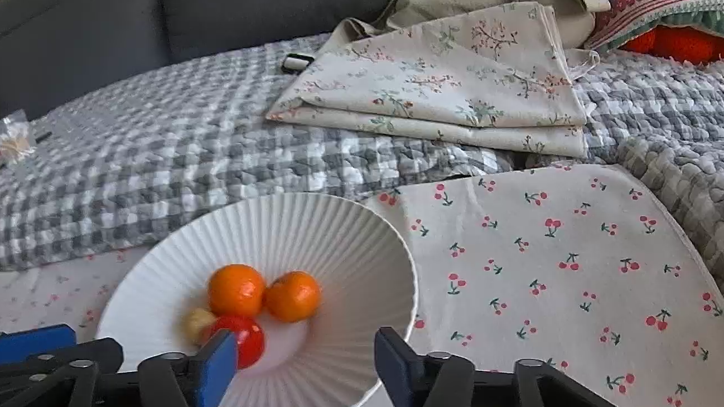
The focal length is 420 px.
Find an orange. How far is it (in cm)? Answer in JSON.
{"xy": [294, 295], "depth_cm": 26.0}
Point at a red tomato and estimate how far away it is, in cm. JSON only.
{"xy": [248, 333], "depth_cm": 24.3}
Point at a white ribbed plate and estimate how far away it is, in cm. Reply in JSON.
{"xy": [313, 376], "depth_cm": 23.0}
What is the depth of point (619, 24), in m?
0.334
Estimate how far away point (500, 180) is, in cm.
30.7
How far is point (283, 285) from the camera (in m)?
0.266
